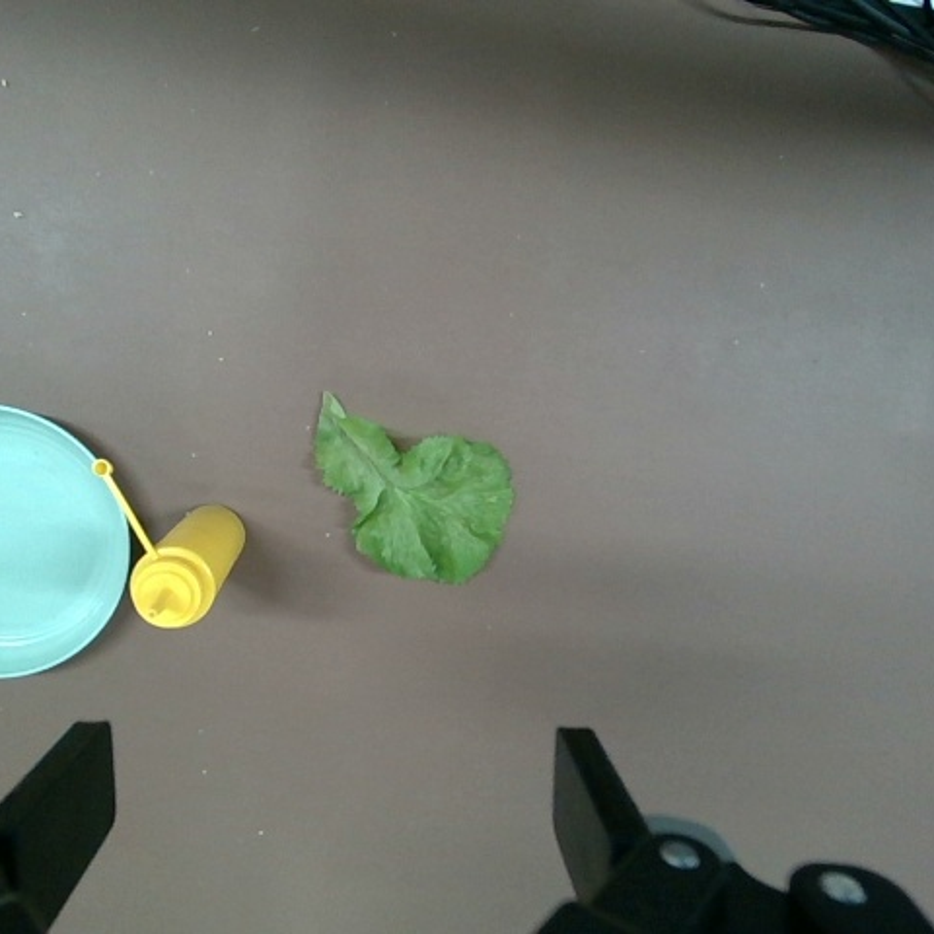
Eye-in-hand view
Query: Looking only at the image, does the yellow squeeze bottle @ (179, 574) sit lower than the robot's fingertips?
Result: No
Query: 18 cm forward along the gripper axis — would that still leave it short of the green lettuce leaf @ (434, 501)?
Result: Yes
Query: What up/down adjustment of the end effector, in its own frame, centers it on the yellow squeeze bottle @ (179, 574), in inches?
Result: 1.0 in down
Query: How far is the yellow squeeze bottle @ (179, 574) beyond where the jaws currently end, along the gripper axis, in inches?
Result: Approximately 9.7 in
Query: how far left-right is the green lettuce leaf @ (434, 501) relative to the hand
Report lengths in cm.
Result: 4.8 cm right
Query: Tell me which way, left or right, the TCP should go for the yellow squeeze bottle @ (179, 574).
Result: Left
